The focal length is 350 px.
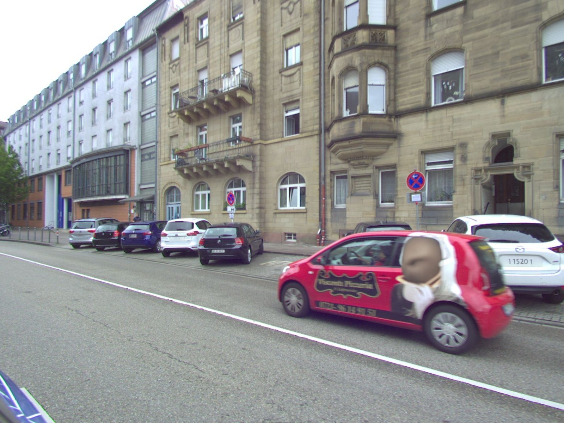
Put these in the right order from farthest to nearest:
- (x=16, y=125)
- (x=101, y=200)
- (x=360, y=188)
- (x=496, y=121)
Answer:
(x=16, y=125), (x=101, y=200), (x=360, y=188), (x=496, y=121)

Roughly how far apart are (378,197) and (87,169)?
30.0m

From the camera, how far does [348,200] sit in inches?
622

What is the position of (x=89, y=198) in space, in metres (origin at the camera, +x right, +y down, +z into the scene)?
(-18.31, -1.23, 33.49)

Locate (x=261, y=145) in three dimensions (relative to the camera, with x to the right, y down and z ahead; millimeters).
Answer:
(-1111, -3528, 19167)

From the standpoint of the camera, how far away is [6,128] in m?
63.9

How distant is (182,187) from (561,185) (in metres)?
20.3

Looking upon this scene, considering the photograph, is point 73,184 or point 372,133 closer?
point 372,133

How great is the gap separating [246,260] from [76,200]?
3199 centimetres

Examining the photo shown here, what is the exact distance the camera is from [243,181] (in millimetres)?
19977

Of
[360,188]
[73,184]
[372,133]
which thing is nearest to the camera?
[372,133]

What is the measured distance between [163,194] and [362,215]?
16.7m

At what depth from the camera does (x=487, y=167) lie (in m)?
12.2

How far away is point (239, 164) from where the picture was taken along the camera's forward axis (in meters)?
18.9

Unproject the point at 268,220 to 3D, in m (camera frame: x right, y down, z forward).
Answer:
(-0.75, 0.50, 19.10)

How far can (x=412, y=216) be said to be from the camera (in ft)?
45.5

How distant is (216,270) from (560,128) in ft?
38.3

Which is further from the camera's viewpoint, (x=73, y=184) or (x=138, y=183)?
(x=73, y=184)

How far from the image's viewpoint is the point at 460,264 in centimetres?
413

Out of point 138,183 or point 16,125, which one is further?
point 16,125

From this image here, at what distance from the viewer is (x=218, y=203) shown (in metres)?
21.3

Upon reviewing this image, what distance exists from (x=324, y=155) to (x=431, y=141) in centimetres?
496

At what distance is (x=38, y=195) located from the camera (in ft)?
157
